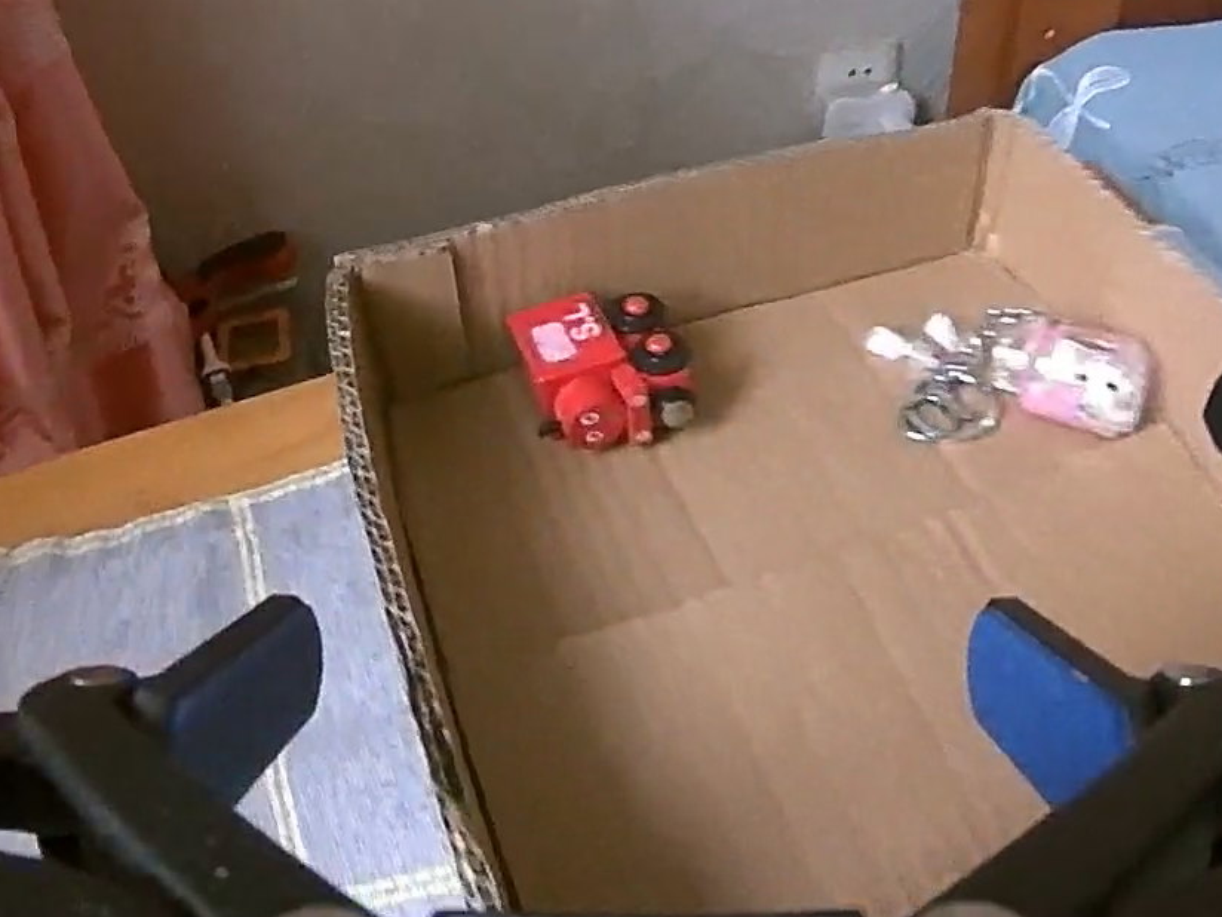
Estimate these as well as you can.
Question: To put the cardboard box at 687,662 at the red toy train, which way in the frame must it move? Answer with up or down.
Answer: up

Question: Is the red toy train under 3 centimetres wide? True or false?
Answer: false

